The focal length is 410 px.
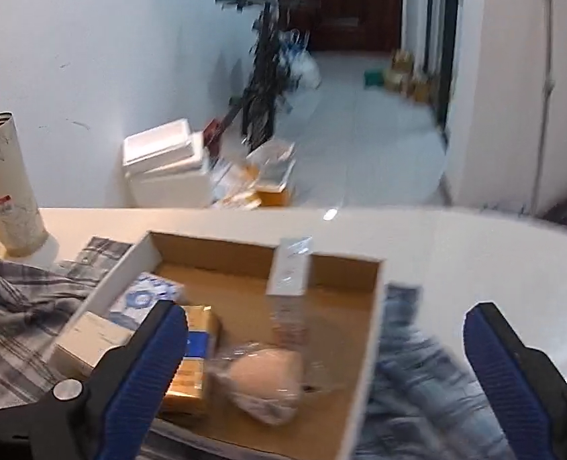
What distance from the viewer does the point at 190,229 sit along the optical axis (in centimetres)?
48.7

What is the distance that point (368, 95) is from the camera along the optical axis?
9.647 feet

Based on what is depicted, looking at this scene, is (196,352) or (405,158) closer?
(196,352)

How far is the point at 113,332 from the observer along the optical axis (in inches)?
11.38

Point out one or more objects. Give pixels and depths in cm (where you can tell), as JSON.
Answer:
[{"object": "shallow cardboard box", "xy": [255, 442]}, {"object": "tall speckled tumbler", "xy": [1, 184], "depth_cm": 39.8}, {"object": "wrapped bun", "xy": [263, 375], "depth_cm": 26.5}, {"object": "plain white box", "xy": [92, 336], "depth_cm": 28.6}, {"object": "tall white carton", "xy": [292, 276], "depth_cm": 27.1}, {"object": "white table", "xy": [557, 283], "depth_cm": 36.4}]

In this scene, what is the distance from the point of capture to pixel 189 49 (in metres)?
1.915

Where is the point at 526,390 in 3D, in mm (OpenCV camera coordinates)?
(50, 35, 71)

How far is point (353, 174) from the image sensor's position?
2033 mm

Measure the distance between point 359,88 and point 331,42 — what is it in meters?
1.028

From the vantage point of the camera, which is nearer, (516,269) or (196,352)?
(196,352)

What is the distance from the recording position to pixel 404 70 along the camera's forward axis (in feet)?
9.748

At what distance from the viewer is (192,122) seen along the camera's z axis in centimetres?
206.8

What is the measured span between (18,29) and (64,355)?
38.27 inches

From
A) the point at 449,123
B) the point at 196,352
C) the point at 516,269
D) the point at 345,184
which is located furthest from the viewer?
the point at 449,123

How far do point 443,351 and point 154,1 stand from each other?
171.8 centimetres

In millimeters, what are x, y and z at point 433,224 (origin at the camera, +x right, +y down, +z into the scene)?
(176, -4, 464)

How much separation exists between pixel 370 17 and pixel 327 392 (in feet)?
13.103

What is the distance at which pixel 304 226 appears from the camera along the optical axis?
1.578 ft
